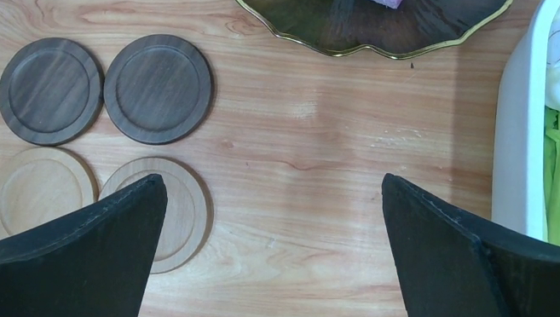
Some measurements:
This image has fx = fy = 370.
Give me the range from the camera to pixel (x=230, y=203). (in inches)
11.3
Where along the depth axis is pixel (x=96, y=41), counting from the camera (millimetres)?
298
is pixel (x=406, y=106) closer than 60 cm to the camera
yes
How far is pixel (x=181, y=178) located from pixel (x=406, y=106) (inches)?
7.2
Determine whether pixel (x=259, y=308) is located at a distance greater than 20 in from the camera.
no
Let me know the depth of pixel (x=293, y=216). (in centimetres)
28.5
